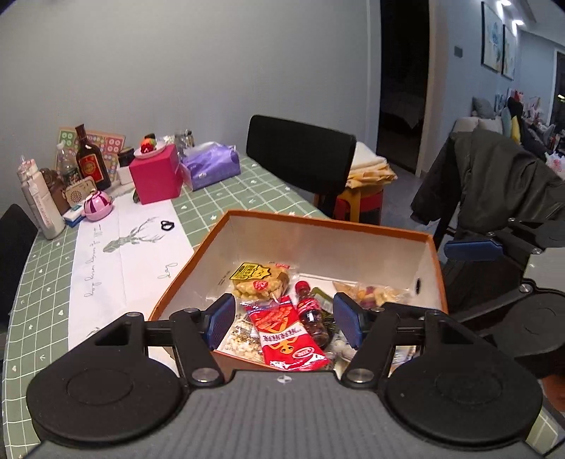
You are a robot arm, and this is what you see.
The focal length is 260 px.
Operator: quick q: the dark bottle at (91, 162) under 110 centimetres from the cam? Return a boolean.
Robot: True
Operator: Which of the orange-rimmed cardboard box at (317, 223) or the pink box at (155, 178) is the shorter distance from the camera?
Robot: The orange-rimmed cardboard box
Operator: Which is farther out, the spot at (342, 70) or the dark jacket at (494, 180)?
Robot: The spot at (342, 70)
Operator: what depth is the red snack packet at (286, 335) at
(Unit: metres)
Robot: 0.277 metres
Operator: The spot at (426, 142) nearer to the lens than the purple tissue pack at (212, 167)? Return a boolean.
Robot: False
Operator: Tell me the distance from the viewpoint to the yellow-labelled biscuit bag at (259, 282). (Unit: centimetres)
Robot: 34.5 centimetres
